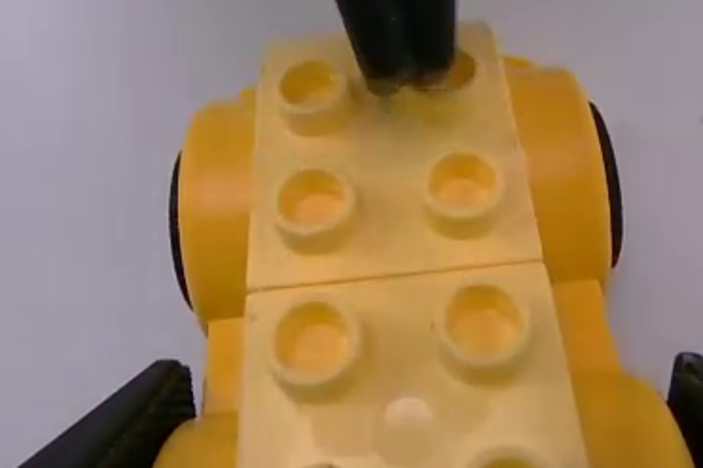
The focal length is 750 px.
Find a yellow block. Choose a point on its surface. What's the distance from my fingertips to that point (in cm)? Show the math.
Where the fingertips would meet: pixel (428, 400), depth ≈ 9.5 cm
Yellow block: pixel (410, 431), depth ≈ 6.7 cm
Forward = object depth - fingertip depth = 6.7 - 9.5 = -2.8 cm
Right of the fingertips ≈ -0.2 cm
Down from the fingertips ≈ -0.7 cm
Straight-line distance = √(forward² + right² + down²) = √((-2.8)² + (-0.2)² + (-0.7)²) = 2.9 cm
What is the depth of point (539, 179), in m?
0.091
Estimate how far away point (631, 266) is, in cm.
12.1
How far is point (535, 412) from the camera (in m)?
0.068
